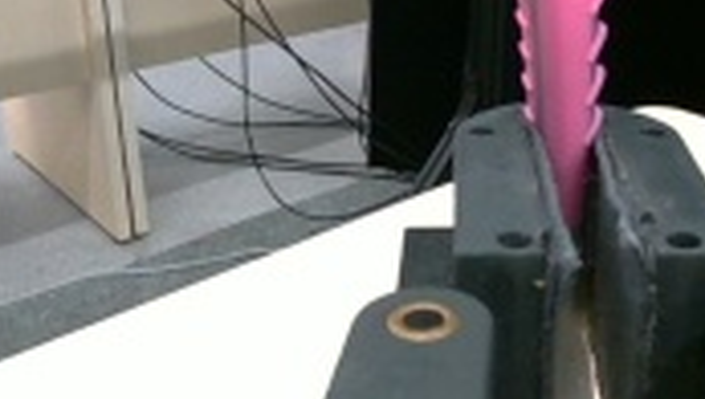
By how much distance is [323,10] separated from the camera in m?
1.667

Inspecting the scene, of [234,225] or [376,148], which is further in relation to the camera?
[234,225]

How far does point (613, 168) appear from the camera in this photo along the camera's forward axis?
88 millimetres

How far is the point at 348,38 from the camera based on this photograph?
1938 millimetres

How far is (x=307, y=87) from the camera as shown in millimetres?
2060

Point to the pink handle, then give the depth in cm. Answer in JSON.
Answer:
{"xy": [564, 38], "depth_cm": 8.1}

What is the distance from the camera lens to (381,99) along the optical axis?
4.803 ft

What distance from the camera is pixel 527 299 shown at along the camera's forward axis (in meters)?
0.076

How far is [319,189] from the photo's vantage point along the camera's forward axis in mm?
1768

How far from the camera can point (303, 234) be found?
1642 millimetres

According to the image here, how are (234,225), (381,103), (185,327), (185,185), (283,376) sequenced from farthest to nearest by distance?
(185,185)
(234,225)
(381,103)
(185,327)
(283,376)

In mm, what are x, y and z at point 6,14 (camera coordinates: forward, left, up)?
(1373, 503, 276)

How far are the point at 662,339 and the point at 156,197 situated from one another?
1.754 meters

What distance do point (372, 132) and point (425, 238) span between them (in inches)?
55.48

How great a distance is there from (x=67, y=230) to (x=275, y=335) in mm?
1454

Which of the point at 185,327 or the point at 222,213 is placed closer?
the point at 185,327

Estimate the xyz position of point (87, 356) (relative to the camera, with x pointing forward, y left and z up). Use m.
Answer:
(0.362, 0.098, -0.059)

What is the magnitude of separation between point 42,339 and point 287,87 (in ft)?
2.711
